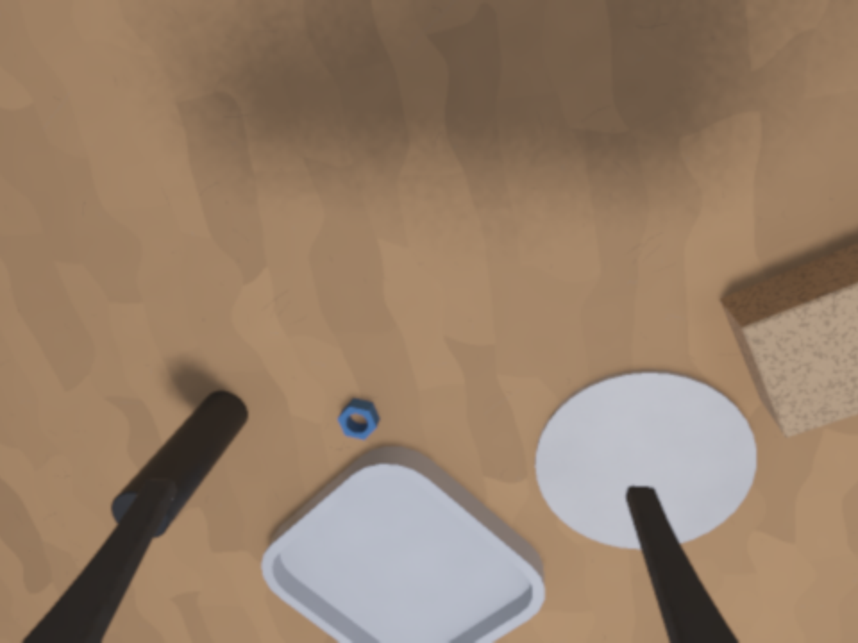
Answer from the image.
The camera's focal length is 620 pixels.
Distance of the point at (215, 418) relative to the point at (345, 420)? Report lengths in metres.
0.057
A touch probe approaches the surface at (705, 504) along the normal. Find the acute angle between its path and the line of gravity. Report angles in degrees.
0
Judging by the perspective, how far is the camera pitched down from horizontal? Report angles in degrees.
65
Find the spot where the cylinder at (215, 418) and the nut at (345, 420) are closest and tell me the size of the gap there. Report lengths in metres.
0.046
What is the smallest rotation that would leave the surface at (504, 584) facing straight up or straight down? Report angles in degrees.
0
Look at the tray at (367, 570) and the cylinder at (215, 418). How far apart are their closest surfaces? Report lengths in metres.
0.051
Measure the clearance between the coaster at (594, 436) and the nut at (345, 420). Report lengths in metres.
0.073
